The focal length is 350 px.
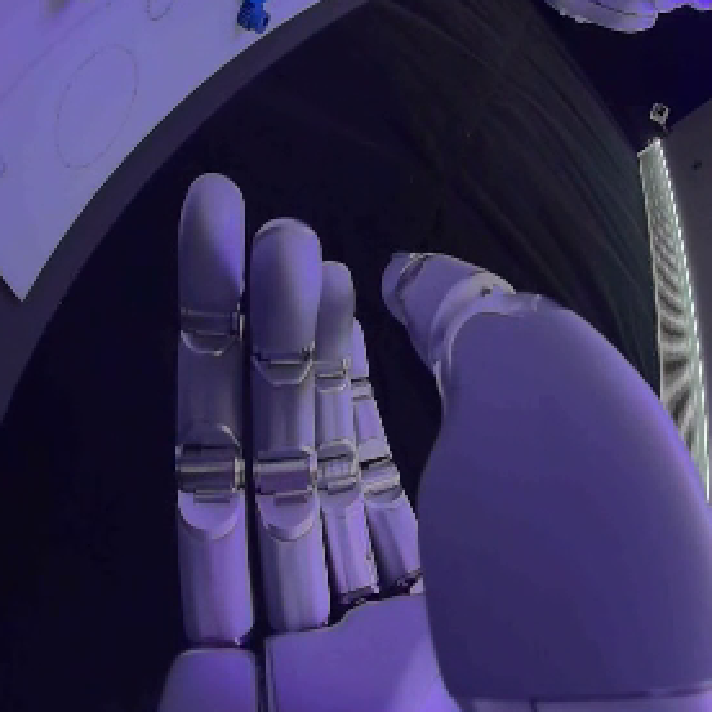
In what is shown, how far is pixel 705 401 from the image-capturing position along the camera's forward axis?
3.132ft

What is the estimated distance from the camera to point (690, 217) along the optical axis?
4.372 ft

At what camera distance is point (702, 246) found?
1.190 meters

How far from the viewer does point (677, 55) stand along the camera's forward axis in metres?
1.375

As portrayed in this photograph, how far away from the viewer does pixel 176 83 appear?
233 mm

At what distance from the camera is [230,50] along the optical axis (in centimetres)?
26.7

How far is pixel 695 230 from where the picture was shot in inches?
49.88

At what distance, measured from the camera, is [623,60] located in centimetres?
173.5
